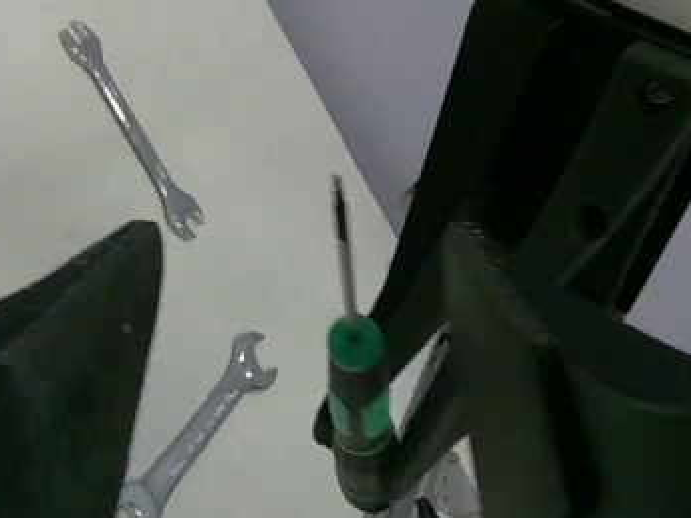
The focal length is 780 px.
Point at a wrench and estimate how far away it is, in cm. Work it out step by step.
Pixel: (80, 42)
Edge pixels: (71, 25), (194, 233)
Size in pixels = √((194 - 71)² + (233 - 25)²) = 242 px
Real size ≈ 15.6 cm
Distance = focal length × real size / size in pixels = 780 × 15.6 / 242 = 50.3 cm
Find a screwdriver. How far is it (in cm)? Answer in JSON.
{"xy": [358, 399], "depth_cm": 14.6}
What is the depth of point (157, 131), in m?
0.528
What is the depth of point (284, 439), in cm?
50.1
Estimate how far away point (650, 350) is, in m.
0.084
